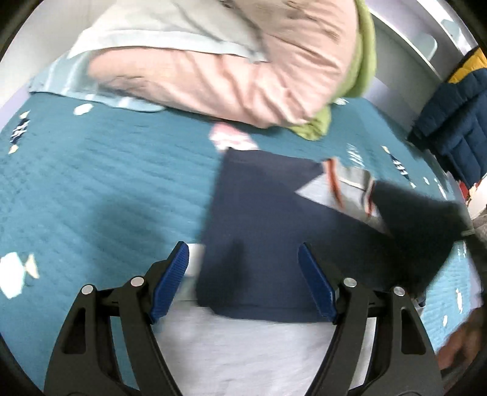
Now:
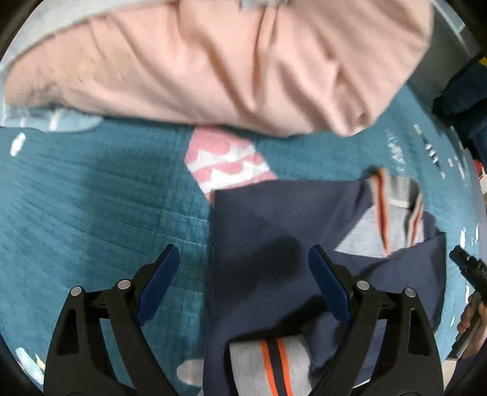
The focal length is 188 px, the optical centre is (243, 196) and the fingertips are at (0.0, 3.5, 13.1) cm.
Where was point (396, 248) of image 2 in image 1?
[351, 210]
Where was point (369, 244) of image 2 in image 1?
[324, 198]
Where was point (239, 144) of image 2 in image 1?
[242, 133]
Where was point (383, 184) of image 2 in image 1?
[333, 166]
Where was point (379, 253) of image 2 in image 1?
[334, 207]
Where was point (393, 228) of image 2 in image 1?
[347, 196]
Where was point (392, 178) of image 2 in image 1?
[346, 168]
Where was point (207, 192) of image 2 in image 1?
[220, 150]
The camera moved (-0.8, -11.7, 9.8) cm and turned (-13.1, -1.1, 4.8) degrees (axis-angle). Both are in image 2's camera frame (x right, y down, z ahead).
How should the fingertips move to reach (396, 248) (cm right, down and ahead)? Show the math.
In image 1: (351, 210)
Lens distortion: too large to triangulate
Depth by eye ≈ 16.4 cm
Right of the camera ≈ 18.5 cm
Down from the camera ≈ 6.3 cm
Offset = (right, down, depth) − fingertips = (18.5, 6.3, 16.4) − (0.0, 3.5, 13.1) = (18.5, 2.8, 3.3) cm
Would closing now pinch that exact spot? no
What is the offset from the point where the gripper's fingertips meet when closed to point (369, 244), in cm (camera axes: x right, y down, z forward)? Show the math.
In image 1: (324, 198)
Lens distortion: too large to triangulate
Depth by eye ≈ 15.6 cm
Right of the camera ≈ 12.9 cm
Down from the camera ≈ 4.9 cm
Offset = (right, down, depth) − fingertips = (12.9, 4.9, 15.6) − (0.0, 3.5, 13.1) = (12.9, 1.4, 2.5) cm
Would closing now pinch that exact spot? no
